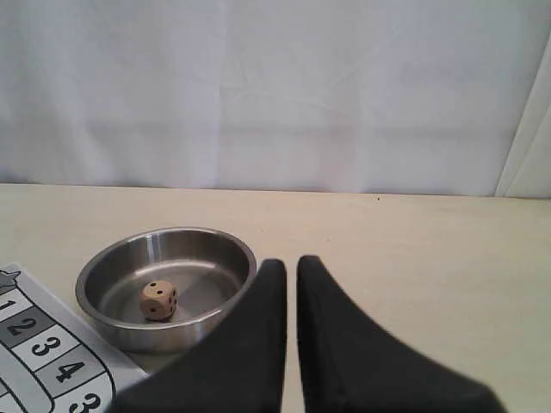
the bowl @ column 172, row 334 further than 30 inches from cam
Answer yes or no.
no
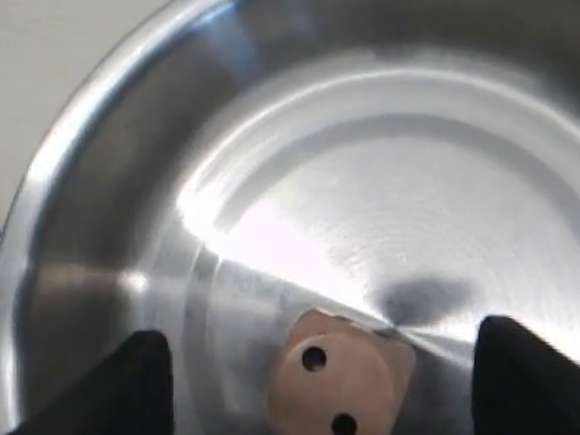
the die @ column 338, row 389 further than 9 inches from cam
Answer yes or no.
no
